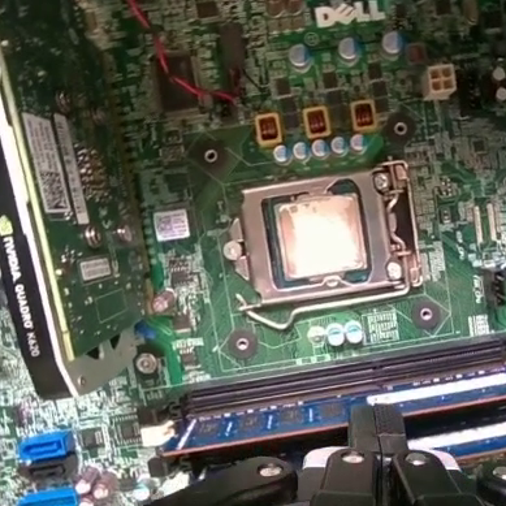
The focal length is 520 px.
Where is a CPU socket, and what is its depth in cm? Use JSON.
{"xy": [316, 239], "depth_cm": 19.9}
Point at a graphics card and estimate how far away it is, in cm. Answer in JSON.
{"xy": [12, 208], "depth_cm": 12.9}
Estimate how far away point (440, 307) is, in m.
0.209
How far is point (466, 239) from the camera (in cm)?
20.7
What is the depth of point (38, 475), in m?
0.201
